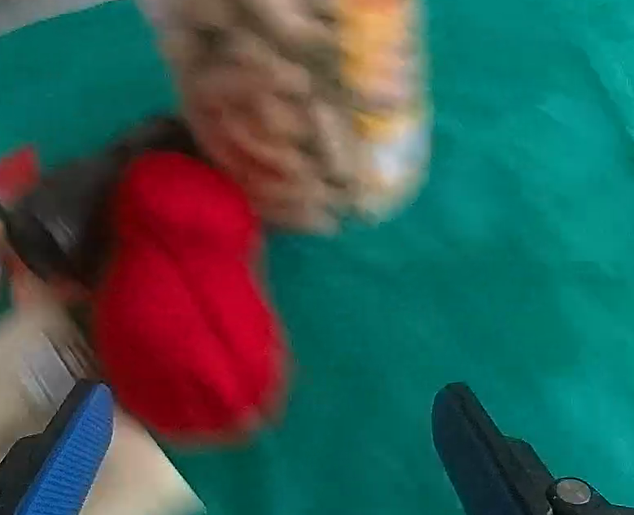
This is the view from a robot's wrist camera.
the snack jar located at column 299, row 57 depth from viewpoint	6 inches
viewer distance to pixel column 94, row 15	17 inches
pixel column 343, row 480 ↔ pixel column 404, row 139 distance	5 inches
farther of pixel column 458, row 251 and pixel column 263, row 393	pixel column 458, row 251
